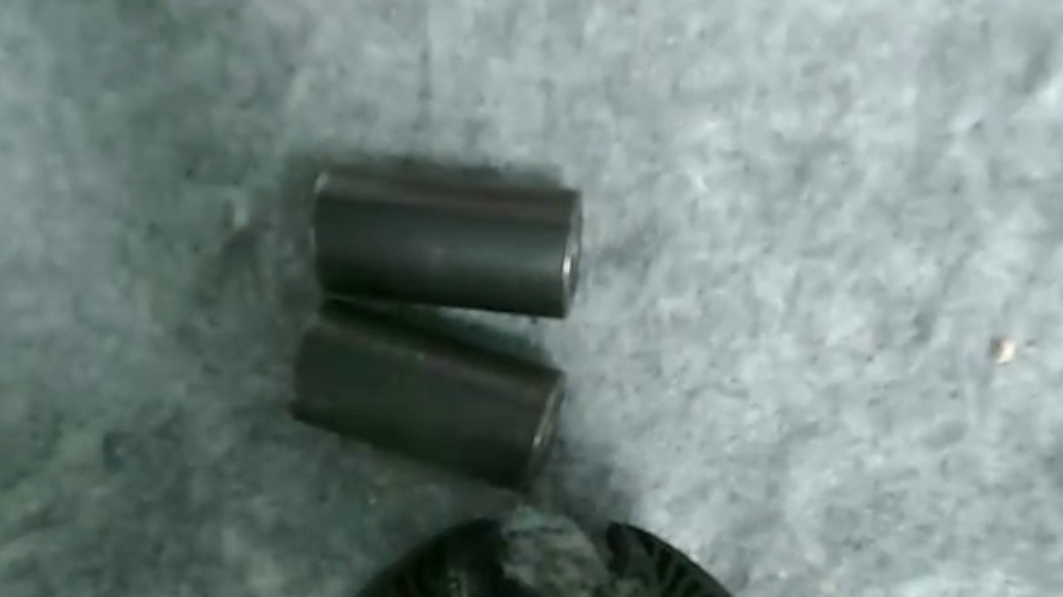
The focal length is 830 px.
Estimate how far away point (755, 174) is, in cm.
11.8
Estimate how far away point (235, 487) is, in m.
0.12
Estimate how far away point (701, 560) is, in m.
0.12
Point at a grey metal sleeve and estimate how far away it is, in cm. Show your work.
Location: (494, 248)
Opposite edges: (313, 234), (579, 254)
Apparent size = sqrt((579 - 313)^2 + (254 - 234)^2) = 267 px
True size ≈ 3.4 cm
Distance = focal length * true size / apparent size = 830 * 3.4 / 267 = 10.6 cm
